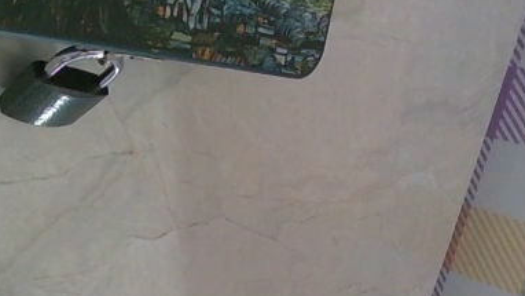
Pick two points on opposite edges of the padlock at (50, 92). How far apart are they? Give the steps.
True span ≈ 5.0 cm
Opposite edges: (2, 112), (120, 65)
Apparent span = √((120 − 2)² + (112 − 65)²) = 127 px
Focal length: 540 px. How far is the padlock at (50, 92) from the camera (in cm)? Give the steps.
Distance from the camera = focal length × true span / apparent span = 540 × 5.0 / 127 = 21.3 cm
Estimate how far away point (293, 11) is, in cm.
20.4
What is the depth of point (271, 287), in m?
0.394
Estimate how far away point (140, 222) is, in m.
0.284
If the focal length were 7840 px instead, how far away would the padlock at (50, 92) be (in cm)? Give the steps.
Distance from the camera = focal length × true span / apparent span = 7840 × 5.0 / 127 = 308.7 cm
